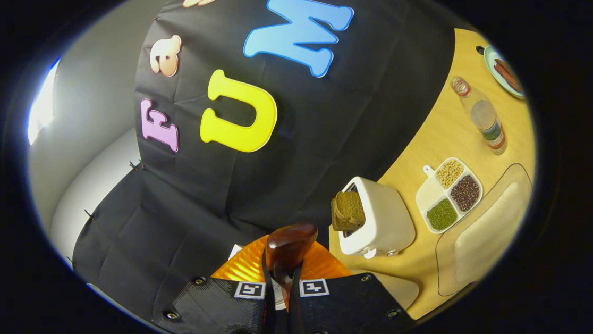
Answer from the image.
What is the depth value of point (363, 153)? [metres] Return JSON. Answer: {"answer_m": 0.602}
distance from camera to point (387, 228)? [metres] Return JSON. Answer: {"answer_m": 0.308}
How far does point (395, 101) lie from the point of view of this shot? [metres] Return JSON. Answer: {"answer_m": 0.465}
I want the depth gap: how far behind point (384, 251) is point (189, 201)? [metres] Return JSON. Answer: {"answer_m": 0.491}
